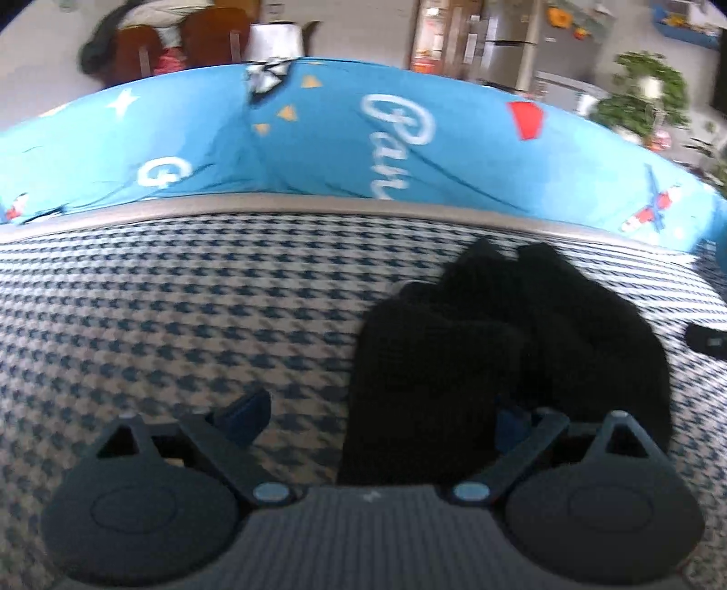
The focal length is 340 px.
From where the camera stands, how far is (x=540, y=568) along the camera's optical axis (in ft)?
0.12

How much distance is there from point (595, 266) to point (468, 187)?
19.3 cm

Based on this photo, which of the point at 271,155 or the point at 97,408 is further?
the point at 271,155

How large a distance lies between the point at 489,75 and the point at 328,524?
2795 mm

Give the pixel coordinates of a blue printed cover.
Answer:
(409, 135)

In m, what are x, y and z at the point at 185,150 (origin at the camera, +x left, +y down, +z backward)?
(0.221, -0.193, -0.325)

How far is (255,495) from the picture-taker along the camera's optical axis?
57mm

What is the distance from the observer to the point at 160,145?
12.47 inches

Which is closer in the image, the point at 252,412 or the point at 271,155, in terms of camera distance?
the point at 252,412

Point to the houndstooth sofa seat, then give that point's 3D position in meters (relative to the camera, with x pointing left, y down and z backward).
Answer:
[181,317], at (0.147, 0.004, -0.234)

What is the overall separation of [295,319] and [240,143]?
235 millimetres

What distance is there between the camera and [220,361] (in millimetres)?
213

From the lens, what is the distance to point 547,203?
15.95 inches

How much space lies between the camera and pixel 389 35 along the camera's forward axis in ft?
9.43

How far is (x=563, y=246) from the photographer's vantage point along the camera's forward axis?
38.0 cm

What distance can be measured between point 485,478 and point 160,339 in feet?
0.78

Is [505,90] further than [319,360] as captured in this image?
Yes

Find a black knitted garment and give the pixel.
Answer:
[500,344]

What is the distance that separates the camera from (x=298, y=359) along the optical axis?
0.22m

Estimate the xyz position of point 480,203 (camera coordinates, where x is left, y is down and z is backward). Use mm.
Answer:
(-139, -139, -398)
